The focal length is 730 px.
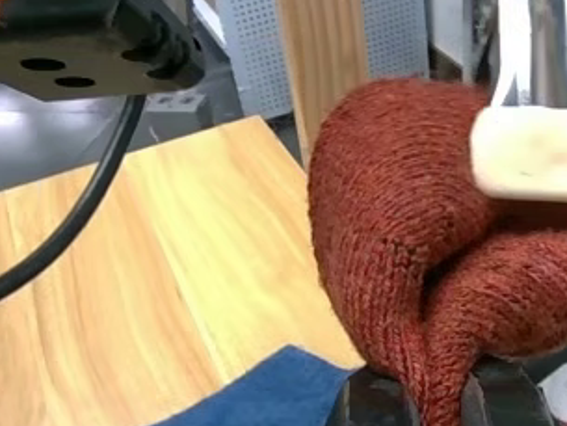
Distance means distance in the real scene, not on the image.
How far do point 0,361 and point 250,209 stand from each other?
161 mm

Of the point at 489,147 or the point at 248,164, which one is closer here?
the point at 489,147

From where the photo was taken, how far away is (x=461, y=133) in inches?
3.80

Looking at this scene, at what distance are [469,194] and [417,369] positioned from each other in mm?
23

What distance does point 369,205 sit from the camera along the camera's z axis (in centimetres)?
9.3

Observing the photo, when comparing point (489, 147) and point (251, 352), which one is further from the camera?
point (251, 352)

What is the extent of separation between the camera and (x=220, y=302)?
0.384 meters

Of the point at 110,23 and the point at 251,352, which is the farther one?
the point at 251,352

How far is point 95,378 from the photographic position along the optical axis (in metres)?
0.352

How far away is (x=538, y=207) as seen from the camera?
9.3 cm

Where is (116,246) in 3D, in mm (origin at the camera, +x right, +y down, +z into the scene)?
(-96, 20, 436)

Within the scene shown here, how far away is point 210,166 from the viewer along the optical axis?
0.491 m

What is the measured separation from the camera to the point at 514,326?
0.282 feet

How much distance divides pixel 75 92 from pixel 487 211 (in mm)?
66

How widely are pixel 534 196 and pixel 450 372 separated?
25mm

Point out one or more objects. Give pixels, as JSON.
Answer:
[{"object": "clip", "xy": [549, 21]}]

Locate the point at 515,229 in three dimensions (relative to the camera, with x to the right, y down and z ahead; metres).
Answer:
(0.030, 0.002, 0.092)

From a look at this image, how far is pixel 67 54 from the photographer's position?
102mm
